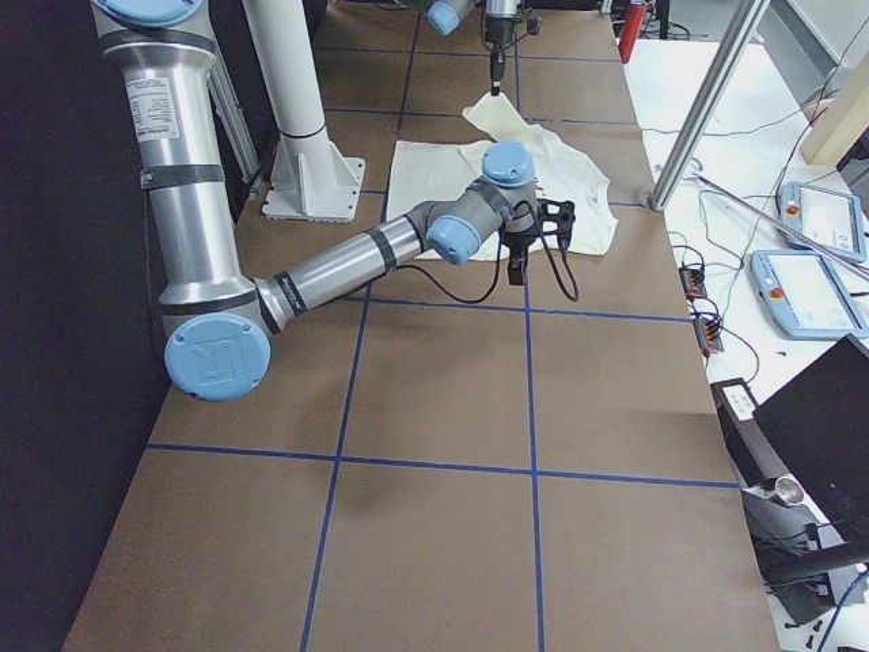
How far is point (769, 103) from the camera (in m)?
1.94
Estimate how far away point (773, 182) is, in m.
1.65
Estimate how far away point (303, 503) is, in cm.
97.0
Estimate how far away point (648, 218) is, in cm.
141.2
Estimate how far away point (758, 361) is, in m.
1.24
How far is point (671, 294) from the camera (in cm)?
126.4
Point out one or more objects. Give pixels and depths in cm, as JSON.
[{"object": "wooden board", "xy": [842, 121], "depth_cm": 159.4}, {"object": "black monitor", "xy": [819, 420], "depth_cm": 86.2}, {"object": "red fire extinguisher", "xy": [634, 19], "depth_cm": 196.2}, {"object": "aluminium frame post", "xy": [747, 21], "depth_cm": 101.4}, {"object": "white power strip box", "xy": [737, 397], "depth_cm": 113.9}]
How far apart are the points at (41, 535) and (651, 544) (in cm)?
105.7
